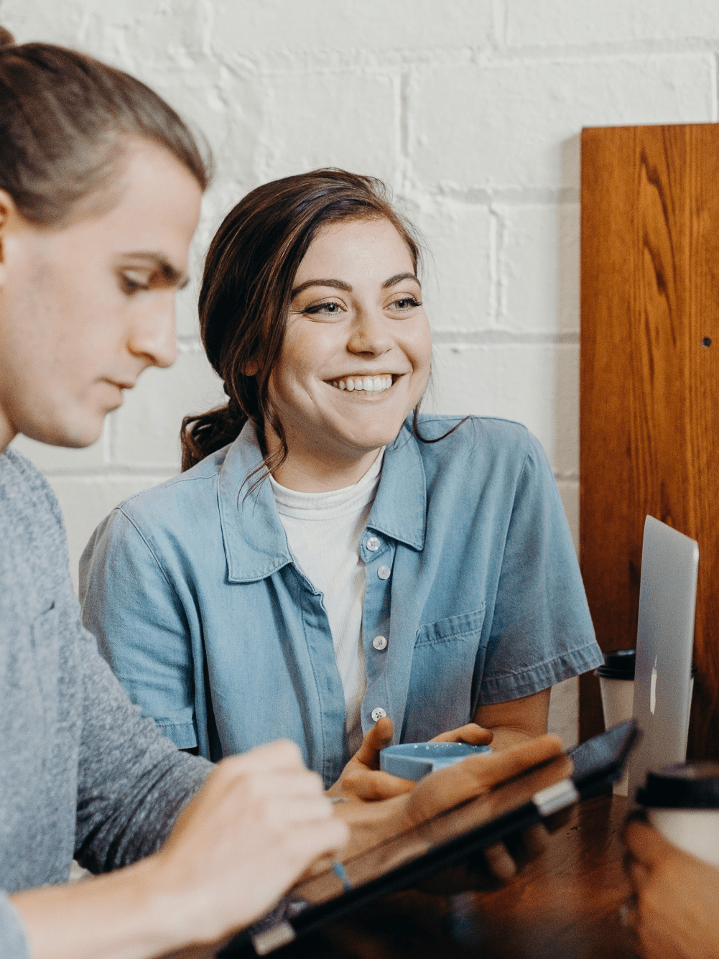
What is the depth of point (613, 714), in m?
1.308
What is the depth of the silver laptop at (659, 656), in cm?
102.1
